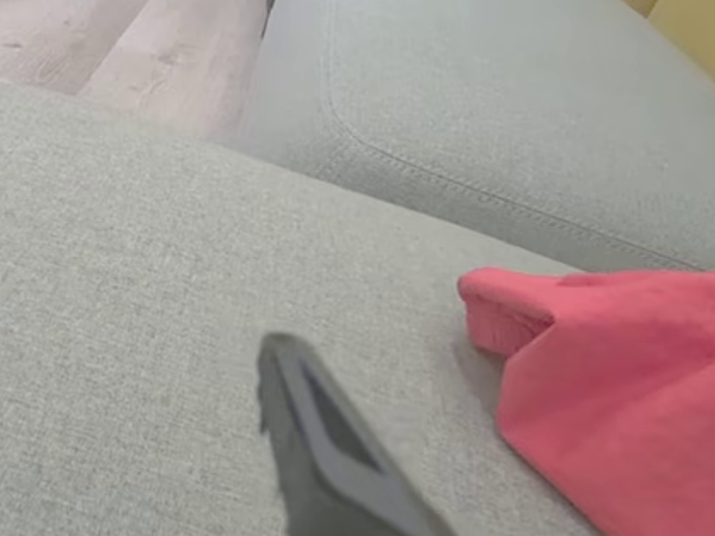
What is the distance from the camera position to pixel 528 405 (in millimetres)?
319

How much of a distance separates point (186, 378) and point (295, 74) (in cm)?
58.6

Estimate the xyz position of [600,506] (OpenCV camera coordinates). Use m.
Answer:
(0.076, 0.078, 0.303)

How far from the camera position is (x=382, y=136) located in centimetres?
67.4

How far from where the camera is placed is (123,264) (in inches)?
12.84

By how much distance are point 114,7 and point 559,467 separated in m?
1.623

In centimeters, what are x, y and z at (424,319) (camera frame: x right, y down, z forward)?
(2.7, 2.2, 37.9)

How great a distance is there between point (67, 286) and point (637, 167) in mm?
566

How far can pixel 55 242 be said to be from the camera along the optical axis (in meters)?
0.321

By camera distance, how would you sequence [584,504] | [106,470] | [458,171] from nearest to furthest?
1. [106,470]
2. [584,504]
3. [458,171]

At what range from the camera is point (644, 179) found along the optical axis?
0.746 m

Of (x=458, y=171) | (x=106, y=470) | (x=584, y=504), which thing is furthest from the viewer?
(x=458, y=171)

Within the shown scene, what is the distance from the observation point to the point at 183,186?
1.334 ft

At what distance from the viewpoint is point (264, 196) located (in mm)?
433

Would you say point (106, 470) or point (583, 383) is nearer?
point (106, 470)

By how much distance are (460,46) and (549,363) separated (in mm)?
588

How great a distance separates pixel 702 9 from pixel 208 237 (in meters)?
1.346

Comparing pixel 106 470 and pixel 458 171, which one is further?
pixel 458 171

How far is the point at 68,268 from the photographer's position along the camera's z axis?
0.311 m

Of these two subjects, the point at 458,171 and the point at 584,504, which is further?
the point at 458,171

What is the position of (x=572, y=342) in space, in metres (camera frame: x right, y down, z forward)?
(0.069, 0.025, 0.311)

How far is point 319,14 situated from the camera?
95.2cm

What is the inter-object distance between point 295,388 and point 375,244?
0.337 meters
